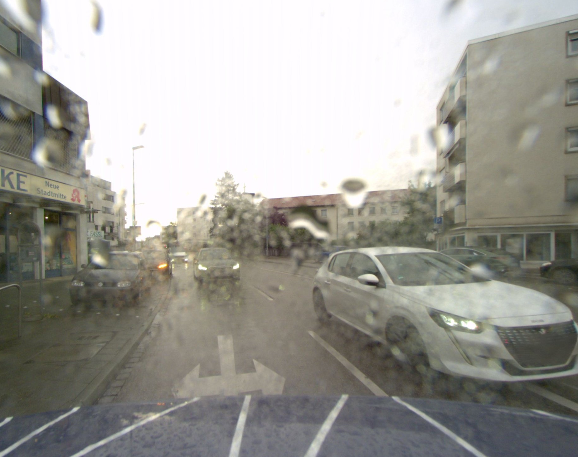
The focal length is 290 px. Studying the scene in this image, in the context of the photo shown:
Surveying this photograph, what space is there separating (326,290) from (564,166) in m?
21.0

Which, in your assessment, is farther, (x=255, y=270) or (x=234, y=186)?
(x=234, y=186)

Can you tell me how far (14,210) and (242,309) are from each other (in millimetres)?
10097

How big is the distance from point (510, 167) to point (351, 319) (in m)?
20.5

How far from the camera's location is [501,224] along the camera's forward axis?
20.0 meters

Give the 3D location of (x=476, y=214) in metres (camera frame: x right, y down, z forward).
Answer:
(11.71, -0.78, 20.31)

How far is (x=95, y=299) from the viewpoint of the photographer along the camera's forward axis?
20.6ft

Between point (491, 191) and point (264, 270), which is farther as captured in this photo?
point (491, 191)

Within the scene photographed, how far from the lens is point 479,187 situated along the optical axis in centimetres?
2035

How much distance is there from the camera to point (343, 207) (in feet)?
187

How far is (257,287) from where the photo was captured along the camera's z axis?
36.6ft

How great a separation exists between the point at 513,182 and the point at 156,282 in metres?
21.7

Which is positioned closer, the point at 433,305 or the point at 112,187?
the point at 433,305

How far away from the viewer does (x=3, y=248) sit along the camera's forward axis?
9.38 m

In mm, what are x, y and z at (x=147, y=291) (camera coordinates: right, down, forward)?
(-5049, 2234, 9398)

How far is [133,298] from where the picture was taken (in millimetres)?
6818

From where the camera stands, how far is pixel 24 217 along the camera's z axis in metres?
12.9

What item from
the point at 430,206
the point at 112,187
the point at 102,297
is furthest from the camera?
the point at 112,187

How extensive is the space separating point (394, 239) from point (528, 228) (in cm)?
1713

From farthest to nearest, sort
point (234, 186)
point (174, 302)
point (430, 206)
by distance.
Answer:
1. point (234, 186)
2. point (430, 206)
3. point (174, 302)

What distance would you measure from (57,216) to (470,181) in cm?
2379

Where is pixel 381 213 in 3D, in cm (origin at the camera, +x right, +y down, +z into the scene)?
(1627, -255, 5564)

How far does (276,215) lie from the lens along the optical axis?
5155cm
